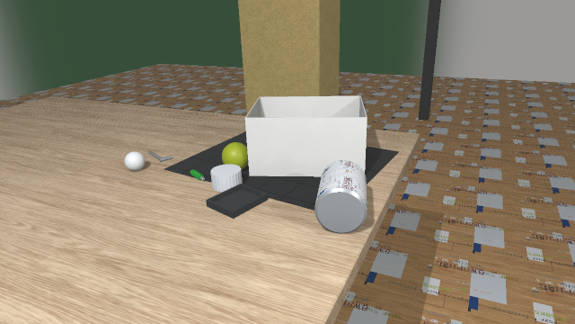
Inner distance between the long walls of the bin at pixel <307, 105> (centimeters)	16.0 centimeters
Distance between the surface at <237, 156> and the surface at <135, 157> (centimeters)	21.1 centimeters
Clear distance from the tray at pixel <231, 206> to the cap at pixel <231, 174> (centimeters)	0.6 centimeters
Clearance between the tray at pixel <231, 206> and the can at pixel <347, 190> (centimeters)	9.3 centimeters
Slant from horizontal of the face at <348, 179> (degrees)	14 deg
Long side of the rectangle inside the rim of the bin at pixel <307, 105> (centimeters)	21.8 centimeters
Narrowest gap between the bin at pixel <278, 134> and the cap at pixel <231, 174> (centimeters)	2.7 centimeters
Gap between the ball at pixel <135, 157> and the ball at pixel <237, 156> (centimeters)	16.3 centimeters
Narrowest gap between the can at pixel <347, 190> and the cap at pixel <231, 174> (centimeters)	15.4 centimeters
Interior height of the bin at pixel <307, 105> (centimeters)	11.6 centimeters
